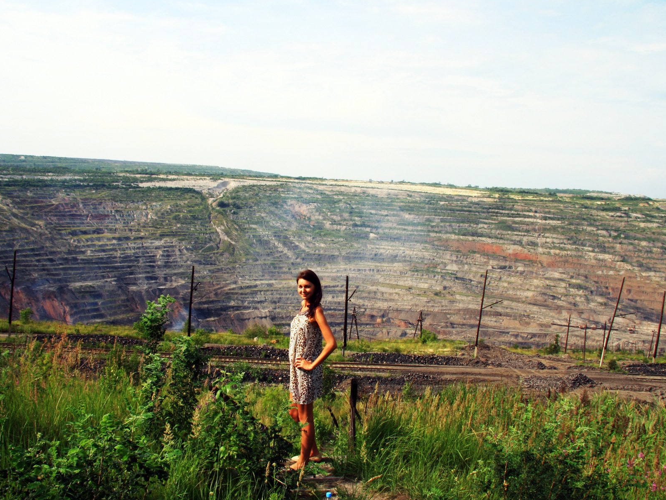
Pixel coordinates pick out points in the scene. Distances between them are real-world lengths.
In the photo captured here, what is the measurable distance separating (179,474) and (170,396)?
26.2 inches

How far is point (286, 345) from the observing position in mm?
24738

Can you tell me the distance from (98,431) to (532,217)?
86348 mm

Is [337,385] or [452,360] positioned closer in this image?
[337,385]

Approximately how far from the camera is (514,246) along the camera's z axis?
6775cm

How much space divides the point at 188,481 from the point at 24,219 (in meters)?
61.6

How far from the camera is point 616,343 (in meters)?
41.5

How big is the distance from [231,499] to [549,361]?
1058 inches

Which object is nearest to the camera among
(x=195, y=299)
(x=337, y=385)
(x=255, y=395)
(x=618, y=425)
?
(x=618, y=425)

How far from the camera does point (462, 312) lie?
48.4 m

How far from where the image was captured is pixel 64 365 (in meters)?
5.25

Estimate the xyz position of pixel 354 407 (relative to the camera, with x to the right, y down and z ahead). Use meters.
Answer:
(0.21, 1.51, 4.53)

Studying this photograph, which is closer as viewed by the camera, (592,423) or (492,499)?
(492,499)

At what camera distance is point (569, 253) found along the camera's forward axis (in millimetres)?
65442

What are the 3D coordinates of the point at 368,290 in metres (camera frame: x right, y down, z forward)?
(3.89, 4.54, 52.77)

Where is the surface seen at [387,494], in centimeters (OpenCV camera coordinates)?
(44, 197, 378)

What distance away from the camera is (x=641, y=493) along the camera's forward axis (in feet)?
13.0

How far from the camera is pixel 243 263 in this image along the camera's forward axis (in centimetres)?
5633

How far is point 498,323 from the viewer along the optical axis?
151 ft

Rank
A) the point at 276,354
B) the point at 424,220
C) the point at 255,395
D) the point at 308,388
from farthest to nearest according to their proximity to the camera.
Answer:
the point at 424,220, the point at 276,354, the point at 255,395, the point at 308,388

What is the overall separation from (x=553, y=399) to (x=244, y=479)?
8.89 m

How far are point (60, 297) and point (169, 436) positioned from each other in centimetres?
4544

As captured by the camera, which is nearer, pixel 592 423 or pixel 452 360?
pixel 592 423
